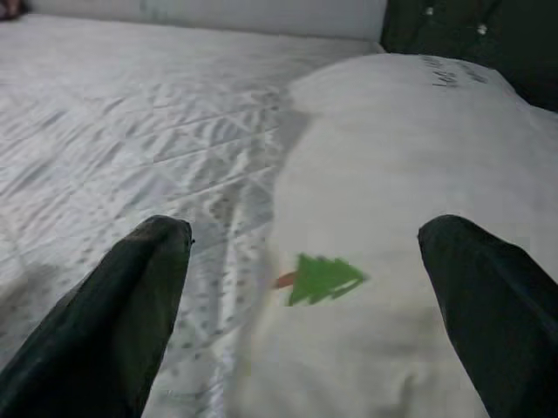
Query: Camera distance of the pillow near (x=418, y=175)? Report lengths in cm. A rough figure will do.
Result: 24
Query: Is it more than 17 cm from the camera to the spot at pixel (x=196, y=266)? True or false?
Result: true
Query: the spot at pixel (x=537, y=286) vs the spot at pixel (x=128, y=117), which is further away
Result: spot at pixel (x=128, y=117)
